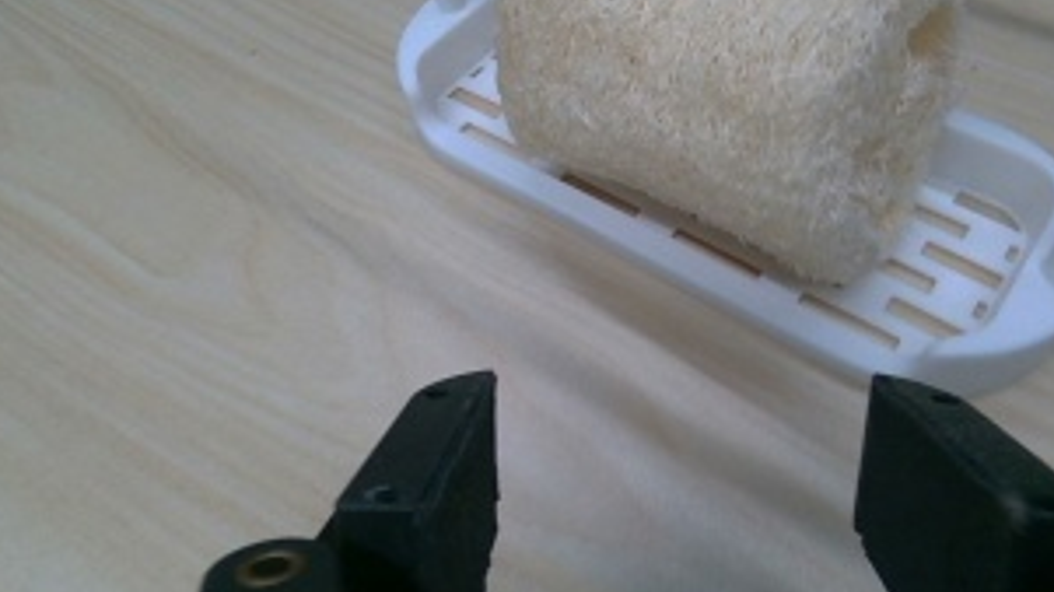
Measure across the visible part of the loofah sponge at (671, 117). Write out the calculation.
Real size ≈ 8.4 cm
Endpoints: (509, 117), (940, 117)
Apparent size = 940 − 509 = 431 px
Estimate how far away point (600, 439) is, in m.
0.15
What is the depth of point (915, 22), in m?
0.12
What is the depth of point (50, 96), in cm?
20.9
